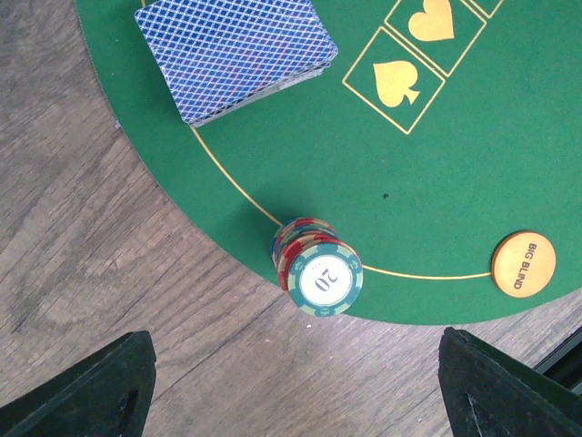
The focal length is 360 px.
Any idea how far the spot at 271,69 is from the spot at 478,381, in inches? I get 6.5 in.
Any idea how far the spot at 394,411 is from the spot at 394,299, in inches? I get 3.6 in.
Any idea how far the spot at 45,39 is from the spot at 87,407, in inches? I get 8.7 in.
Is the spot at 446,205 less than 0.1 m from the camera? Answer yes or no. No
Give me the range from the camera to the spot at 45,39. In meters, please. Its depth is about 0.203 m.
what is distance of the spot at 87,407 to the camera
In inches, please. Somewhere near 2.6 in.
